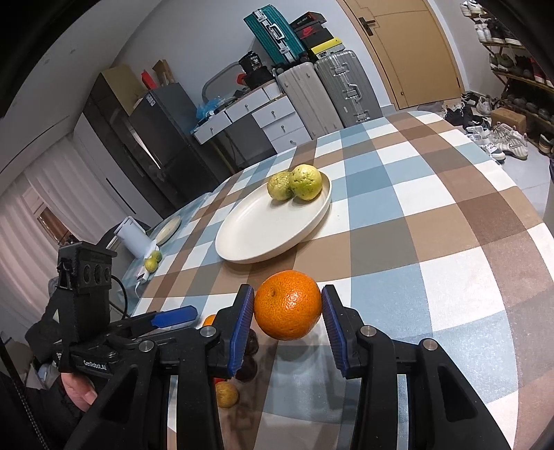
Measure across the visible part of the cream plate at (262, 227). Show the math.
Real size ≈ 19.9 cm
Edges: (219, 255), (329, 180)
Apparent size = √((329 - 219)² + (255 - 180)²) = 133 px
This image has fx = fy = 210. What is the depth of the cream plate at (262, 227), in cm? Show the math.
Depth = focal length × real size / apparent size = 210 × 19.9 / 133 = 31.4 cm
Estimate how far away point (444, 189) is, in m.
0.202
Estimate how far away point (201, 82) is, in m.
1.929
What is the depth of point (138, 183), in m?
2.645
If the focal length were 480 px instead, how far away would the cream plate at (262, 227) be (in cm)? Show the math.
Depth = focal length × real size / apparent size = 480 × 19.9 / 133 = 71.8 cm
